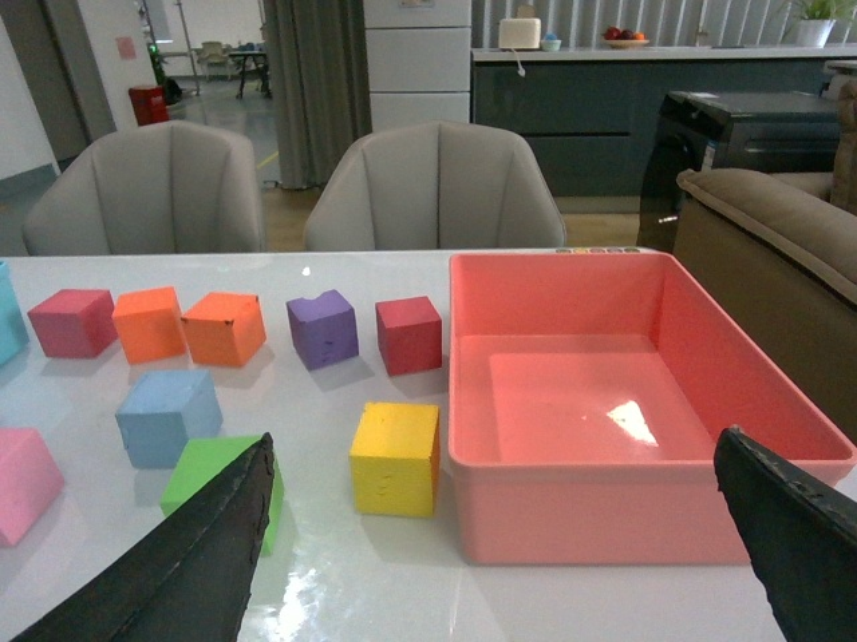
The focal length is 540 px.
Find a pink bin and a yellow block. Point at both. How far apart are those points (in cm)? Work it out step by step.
Pink bin: at (631, 515), depth ~ 33.8 cm
Yellow block: at (395, 458), depth ~ 37.8 cm
Gap in the image plane ~ 15.5 cm
Depth gap = 37.8 - 33.8 = 4.0 cm
Total distance = sqrt(gap in the image plane**2 + depth gap**2) = sqrt(15.5**2 + 4.0**2) = 16.0 cm
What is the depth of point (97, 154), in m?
1.044
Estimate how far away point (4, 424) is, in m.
0.516
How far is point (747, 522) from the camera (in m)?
0.090
